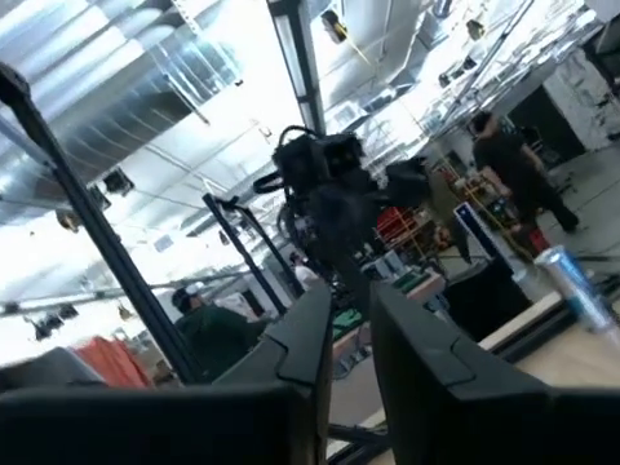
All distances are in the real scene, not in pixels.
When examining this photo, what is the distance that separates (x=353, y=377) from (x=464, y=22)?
4.230 m

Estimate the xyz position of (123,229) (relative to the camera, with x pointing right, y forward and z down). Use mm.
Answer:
(-1873, 4276, -32)

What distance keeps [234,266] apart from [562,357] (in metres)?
4.251

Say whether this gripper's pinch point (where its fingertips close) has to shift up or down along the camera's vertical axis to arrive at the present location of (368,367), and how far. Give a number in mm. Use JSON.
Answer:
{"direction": "down", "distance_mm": 621}

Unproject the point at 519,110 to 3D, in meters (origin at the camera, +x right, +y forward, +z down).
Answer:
(2.398, 4.785, -1.393)

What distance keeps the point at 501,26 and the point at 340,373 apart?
4299mm

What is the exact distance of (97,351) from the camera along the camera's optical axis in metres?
3.258

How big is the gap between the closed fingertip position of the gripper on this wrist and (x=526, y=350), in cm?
74.1

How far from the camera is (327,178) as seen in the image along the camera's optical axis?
1.693 ft

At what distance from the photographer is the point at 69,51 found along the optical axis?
2.088 metres

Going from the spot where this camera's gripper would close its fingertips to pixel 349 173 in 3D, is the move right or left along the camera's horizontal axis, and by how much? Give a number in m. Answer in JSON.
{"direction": "right", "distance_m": 0.035}

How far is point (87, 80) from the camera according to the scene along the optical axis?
2.265 m

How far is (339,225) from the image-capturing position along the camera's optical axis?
17.36 inches

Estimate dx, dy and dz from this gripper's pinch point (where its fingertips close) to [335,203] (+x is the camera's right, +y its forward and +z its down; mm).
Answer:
(14, 331, -49)

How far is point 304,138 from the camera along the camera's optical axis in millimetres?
530

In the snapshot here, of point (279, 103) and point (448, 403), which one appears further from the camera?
point (279, 103)

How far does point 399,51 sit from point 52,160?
4.340m

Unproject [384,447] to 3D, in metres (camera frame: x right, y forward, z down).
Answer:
(0.132, 0.746, 0.381)

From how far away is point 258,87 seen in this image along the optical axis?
3.506m

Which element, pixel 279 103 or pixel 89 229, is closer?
pixel 89 229

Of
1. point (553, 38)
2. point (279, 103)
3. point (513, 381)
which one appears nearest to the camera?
point (513, 381)

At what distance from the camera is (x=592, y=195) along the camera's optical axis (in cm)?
448.0

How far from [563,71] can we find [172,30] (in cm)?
422.0

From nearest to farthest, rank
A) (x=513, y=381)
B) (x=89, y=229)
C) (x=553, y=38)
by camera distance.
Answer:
(x=513, y=381) → (x=89, y=229) → (x=553, y=38)

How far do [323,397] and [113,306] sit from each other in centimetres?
511.3

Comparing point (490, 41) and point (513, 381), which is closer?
point (513, 381)

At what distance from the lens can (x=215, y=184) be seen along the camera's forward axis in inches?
179.11
